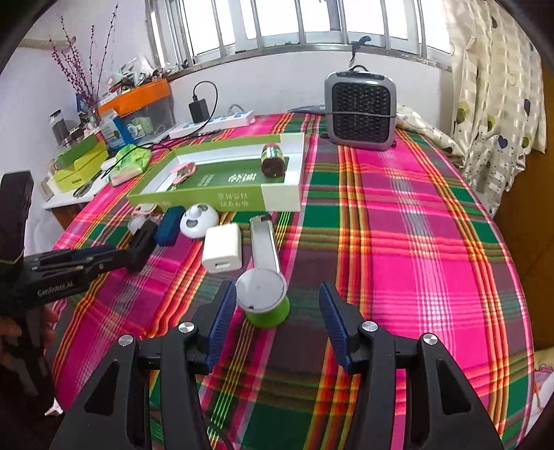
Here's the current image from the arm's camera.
**Question:** Checking: how far is pixel <206, 405> from my camera right now? In millimeters, please. Just the number.
**Answer:** 103

**Question:** Can you tell how far pixel <400, 377> is from the camera? In millimeters, please. Just the number.
**Answer:** 98

**Question:** Where along the depth axis is pixel <380, 163>, counting from the camera? In millimeters, please. Just the number.
**Answer:** 284

**Question:** Pixel <228, 61> and pixel <345, 220>: which is further from the camera?
**Answer:** pixel <228, 61>

**Question:** I need to know if pixel <197, 168> is closer than 760 millimetres to the camera.
**Answer:** yes

**Question:** Has pixel <124, 296> got more than 120 millimetres of space between it and the camera?
**Answer:** yes

**Question:** Work out how far pixel <124, 296> is from pixel <197, 168>. In millimeters, please. Just the number.
**Answer:** 248

**Question:** Measure pixel <380, 163> to pixel <400, 377>, straight line. In millimeters, please. Just the number.
**Answer:** 284

